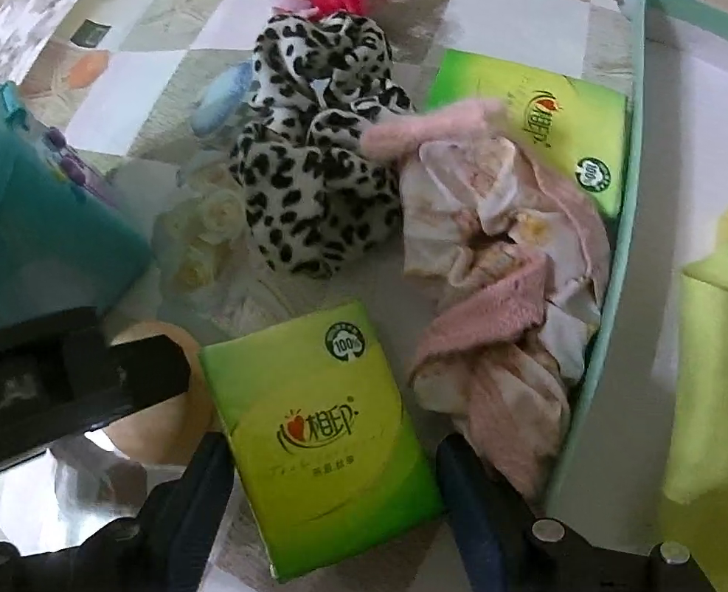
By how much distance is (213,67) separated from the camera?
189mm

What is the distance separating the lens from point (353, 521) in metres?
0.097

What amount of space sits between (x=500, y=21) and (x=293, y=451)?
0.181m

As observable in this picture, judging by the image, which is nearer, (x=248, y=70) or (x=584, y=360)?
(x=584, y=360)

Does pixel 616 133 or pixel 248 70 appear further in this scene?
pixel 248 70

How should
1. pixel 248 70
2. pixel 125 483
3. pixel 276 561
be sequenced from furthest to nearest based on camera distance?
pixel 248 70, pixel 125 483, pixel 276 561

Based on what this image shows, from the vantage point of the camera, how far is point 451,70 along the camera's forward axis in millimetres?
132

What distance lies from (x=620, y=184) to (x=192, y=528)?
0.448 ft

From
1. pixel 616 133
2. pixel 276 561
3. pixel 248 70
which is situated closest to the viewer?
pixel 276 561

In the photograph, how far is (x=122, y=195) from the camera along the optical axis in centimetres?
18.0

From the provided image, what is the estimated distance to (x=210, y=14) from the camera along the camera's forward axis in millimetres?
202

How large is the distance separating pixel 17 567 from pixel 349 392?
0.282 feet

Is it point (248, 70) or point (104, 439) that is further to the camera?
point (248, 70)

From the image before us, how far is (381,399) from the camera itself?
0.112 metres

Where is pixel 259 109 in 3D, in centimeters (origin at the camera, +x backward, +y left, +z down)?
(-13.5, 3.3, -6.0)

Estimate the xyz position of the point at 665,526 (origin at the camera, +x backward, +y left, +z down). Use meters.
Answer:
(-0.099, -0.091, 0.065)

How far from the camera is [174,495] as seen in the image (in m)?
0.081

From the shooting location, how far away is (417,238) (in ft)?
0.374

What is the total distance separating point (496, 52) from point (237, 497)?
19.0cm

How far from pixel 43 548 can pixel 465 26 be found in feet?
0.967

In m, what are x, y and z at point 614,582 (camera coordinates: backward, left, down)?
(-0.061, -0.047, 0.051)

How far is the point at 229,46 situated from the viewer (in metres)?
0.191
